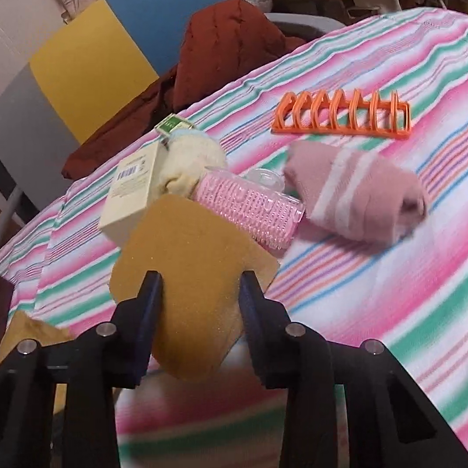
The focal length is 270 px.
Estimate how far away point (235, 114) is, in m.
0.32
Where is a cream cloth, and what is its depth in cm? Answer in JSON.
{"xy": [191, 159], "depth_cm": 20.2}
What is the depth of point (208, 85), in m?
0.40
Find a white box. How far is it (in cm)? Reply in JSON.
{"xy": [130, 194], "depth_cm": 21.2}
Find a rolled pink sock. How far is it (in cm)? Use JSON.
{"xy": [353, 194], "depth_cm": 12.3}
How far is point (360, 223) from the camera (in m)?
0.12
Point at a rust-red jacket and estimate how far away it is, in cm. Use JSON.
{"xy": [222, 45], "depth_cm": 38.0}
